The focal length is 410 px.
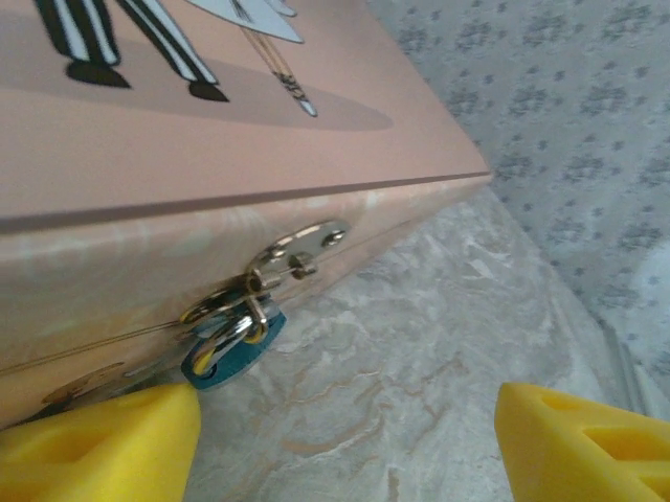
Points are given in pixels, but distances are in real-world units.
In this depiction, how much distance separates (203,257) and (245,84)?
0.033 m

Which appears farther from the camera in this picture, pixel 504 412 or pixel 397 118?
pixel 397 118

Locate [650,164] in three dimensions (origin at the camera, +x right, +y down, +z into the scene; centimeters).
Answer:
(38.9, -10.9, 50.9)

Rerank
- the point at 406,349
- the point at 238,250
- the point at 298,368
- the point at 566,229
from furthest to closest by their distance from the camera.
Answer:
the point at 566,229
the point at 406,349
the point at 298,368
the point at 238,250

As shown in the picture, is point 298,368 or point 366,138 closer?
point 366,138

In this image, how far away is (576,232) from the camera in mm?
567

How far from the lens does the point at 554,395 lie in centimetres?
8.2

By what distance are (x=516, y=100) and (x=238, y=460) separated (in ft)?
1.890

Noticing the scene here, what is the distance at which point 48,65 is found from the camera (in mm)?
44

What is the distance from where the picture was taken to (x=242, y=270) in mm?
67

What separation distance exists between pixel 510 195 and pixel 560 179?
0.067 m

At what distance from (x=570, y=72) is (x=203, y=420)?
589 mm

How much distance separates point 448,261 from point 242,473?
0.745 ft

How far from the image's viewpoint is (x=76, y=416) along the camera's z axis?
0.073 metres

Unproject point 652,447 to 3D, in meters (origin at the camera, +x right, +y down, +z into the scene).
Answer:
(0.051, 0.032, 0.066)

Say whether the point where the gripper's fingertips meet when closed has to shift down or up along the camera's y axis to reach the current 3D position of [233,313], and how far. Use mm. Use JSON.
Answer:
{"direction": "up", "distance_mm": 23}

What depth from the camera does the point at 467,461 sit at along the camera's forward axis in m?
0.190

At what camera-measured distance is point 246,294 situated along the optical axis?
0.075m

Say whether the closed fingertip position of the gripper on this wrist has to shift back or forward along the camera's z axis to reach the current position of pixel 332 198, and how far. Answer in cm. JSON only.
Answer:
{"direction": "back", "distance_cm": 2.5}

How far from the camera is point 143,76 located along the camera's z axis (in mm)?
53

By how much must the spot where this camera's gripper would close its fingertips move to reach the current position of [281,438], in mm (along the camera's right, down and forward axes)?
(-20, 25, 39)

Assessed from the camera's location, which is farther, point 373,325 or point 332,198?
point 373,325

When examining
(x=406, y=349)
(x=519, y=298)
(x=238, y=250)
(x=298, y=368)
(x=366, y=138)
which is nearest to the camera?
(x=238, y=250)

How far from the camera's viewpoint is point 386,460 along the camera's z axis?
0.157m

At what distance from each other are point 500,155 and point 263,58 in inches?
22.30

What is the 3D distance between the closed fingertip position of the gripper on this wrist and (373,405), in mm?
82

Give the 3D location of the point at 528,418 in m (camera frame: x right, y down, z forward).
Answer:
(0.036, 0.032, 0.078)
